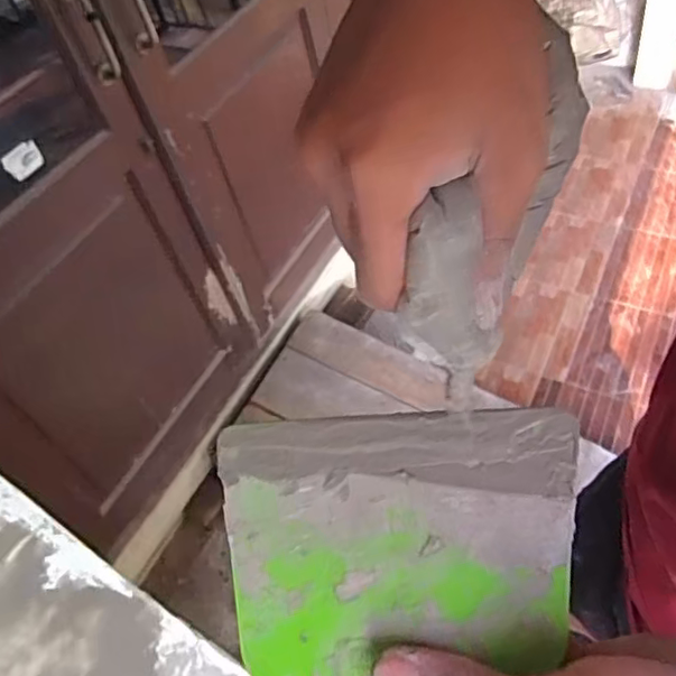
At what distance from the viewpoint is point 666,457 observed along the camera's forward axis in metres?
0.357

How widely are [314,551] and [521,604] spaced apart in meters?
0.070

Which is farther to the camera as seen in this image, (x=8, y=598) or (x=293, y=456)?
(x=8, y=598)

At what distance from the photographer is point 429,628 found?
0.212 m

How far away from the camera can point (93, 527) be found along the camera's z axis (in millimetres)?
1563

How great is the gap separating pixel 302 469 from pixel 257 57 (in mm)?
1682

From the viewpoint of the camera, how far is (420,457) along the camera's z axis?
0.235 metres

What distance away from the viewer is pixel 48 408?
1.513 m

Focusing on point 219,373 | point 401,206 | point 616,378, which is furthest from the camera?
point 616,378

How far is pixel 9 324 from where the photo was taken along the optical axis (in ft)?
4.642

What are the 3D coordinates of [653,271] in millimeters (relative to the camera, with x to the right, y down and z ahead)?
(1178, -247, 2319)

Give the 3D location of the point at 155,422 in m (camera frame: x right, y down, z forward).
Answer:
(-0.454, 0.207, 1.699)

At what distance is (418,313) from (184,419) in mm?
1648

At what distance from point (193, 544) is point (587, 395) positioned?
50.27 inches

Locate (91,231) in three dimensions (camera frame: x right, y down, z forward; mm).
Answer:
(-508, -224, 1383)

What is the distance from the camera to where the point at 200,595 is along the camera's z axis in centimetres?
168.7

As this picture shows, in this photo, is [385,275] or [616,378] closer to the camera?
[385,275]

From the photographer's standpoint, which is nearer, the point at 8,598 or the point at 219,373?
the point at 8,598

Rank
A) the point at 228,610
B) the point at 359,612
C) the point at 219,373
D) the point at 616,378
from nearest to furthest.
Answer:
the point at 359,612, the point at 228,610, the point at 219,373, the point at 616,378

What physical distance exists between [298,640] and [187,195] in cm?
145.2

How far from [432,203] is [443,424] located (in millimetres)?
88

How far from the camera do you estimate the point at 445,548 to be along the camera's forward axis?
22.1 cm

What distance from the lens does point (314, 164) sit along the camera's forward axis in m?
0.205
